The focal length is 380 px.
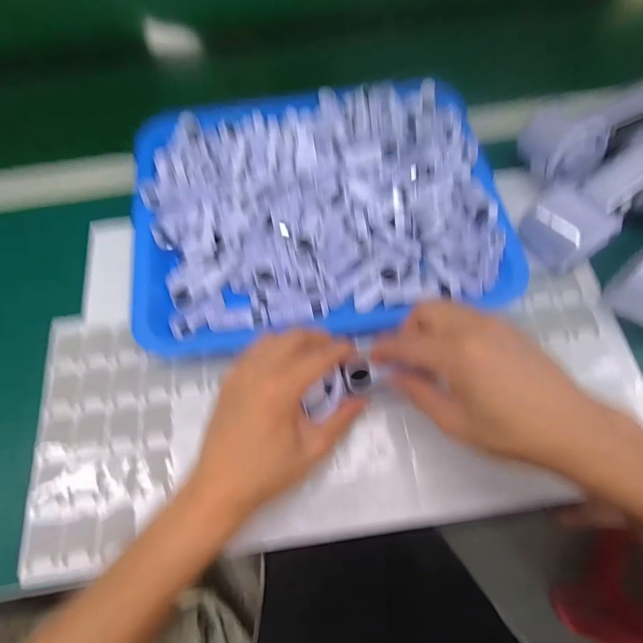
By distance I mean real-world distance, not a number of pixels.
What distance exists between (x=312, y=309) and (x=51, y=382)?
22.8 cm

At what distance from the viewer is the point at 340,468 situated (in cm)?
29.4

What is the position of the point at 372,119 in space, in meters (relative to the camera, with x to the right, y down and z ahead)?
(0.050, -0.197, 0.376)

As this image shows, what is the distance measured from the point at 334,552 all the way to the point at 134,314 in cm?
30.3

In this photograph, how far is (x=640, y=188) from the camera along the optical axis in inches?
12.22

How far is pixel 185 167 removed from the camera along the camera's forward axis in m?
0.372

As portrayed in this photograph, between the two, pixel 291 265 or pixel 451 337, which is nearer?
pixel 451 337

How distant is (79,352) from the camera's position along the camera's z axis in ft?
1.093

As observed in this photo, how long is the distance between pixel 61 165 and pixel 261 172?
3.651 feet

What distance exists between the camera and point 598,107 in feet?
1.159

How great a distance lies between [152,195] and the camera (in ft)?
1.178

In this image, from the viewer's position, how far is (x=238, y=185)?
35.7 centimetres

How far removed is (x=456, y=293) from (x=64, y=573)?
36.3 centimetres

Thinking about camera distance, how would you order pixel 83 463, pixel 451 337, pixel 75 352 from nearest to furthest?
pixel 451 337, pixel 83 463, pixel 75 352

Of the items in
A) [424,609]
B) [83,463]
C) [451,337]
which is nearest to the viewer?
[451,337]

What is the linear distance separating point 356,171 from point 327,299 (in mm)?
126

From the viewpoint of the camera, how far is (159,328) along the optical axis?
32.4cm

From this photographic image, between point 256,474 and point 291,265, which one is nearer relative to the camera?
point 256,474

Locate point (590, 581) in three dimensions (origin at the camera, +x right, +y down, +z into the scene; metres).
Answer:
(0.557, 0.539, 0.797)

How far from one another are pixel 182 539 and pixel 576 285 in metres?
0.371

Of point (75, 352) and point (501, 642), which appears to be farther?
point (501, 642)

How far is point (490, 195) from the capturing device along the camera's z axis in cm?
35.2

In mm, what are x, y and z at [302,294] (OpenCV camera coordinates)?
(-17, -24, 338)
